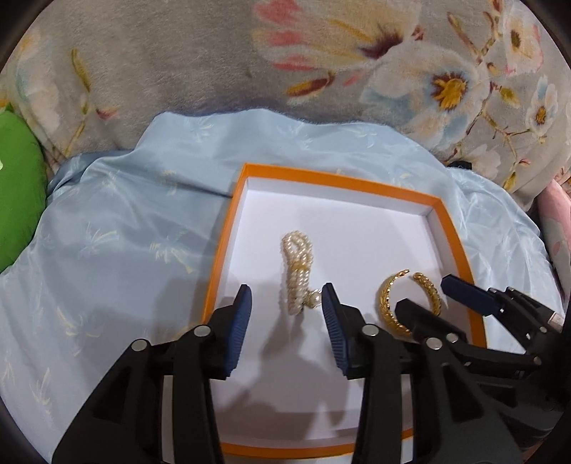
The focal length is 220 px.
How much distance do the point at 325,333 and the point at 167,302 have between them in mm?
116

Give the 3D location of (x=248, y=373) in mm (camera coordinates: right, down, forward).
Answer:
(-23, 88, 115)

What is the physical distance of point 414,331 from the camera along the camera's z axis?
4.03 inches

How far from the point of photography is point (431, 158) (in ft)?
0.765

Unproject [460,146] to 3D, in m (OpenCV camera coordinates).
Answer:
(0.320, -0.156, 0.282)

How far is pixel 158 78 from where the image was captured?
0.169 m

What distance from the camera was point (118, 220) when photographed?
170 mm

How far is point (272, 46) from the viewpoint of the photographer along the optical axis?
0.165 meters

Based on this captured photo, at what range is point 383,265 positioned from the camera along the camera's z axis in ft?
0.561

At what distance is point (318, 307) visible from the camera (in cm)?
14.8

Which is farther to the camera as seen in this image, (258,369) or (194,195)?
(194,195)

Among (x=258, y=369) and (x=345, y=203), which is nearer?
(x=258, y=369)

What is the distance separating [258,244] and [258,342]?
7.4cm

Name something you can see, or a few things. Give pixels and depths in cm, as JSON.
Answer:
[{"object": "orange box", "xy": [451, 228], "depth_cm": 17.1}]

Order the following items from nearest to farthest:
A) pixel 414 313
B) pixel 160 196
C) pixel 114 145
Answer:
1. pixel 414 313
2. pixel 160 196
3. pixel 114 145

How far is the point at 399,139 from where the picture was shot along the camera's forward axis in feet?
0.775

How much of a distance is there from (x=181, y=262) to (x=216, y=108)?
18.2 centimetres

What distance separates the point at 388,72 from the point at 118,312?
1.174 feet
